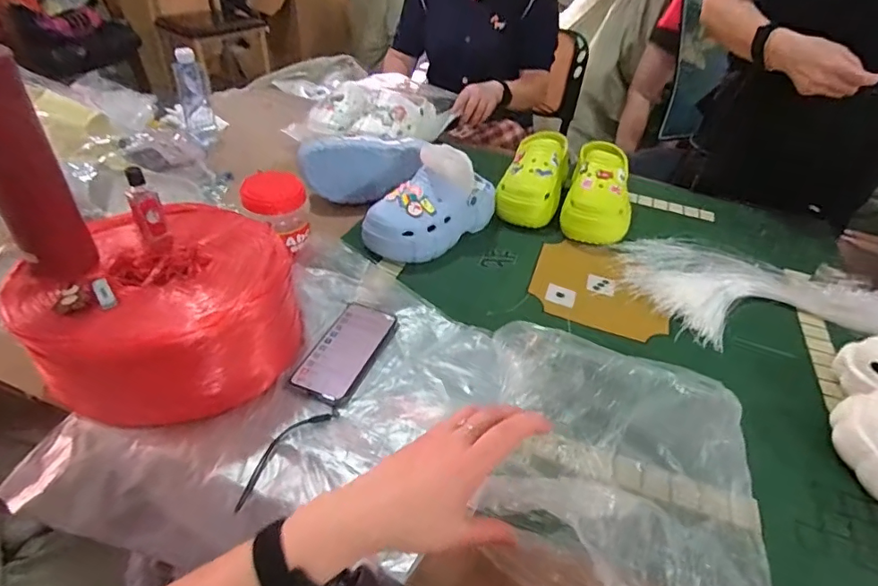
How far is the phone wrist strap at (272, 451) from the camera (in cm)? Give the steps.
Edges: (234, 509), (336, 409)
Real size across the line of sight ≈ 15.5 cm
Apparent size = √((336 − 234)² + (509 − 409)²) = 143 px
Focal length ≈ 510 px
Depth = focal length × real size ÷ apparent size = 510 × 15.5 ÷ 143 = 55.3 cm
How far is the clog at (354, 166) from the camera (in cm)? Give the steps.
Edges: (298, 165), (421, 165)
Real size across the line of sight ≈ 23.0 cm
Apparent size = 421 − 298 = 123 px
Depth = focal length × real size ÷ apparent size = 510 × 23.0 ÷ 123 = 95.4 cm
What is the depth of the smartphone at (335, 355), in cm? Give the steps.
Edges: (374, 307), (314, 398)
Real size across the line of sight ≈ 14.1 cm
Apparent size = √((374 − 314)² + (398 − 307)²) = 109 px
Depth = focal length × real size ÷ apparent size = 510 × 14.1 ÷ 109 = 66.0 cm
